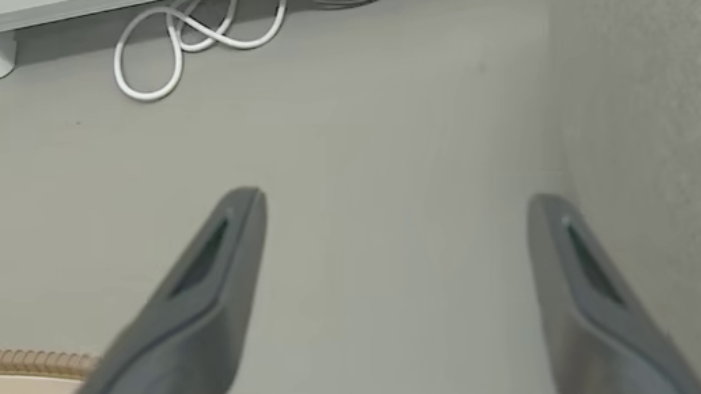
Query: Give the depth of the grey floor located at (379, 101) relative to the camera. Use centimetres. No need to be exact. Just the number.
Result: 63
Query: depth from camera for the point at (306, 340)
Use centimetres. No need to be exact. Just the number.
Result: 50
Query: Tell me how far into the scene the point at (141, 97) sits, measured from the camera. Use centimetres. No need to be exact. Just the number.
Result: 71
